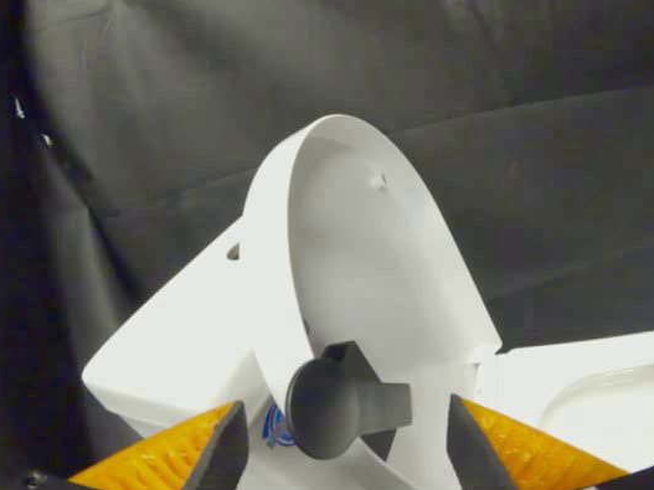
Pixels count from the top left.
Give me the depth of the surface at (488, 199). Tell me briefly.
It's roughly 0.651m from the lens.
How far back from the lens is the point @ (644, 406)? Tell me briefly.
It's 0.390m away.
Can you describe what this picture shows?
A gripper with two orange and black fingers is near a white plastic appliance-like object that has a curved rim and a black knob-like part, with dark fabric behind it.
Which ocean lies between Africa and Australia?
The Indian Ocean
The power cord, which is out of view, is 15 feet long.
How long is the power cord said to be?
The power cord is said to be 15 feet long.
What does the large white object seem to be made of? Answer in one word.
Plastic
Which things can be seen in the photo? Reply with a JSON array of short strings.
["white appliance-like object with a curved rim", "black knob-like part", "orange and black gripper fingers", "dark fabric", "blue logo"]
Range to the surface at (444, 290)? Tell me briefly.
Roughly 0.476m.
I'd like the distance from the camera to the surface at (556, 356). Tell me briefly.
That's 0.466m.
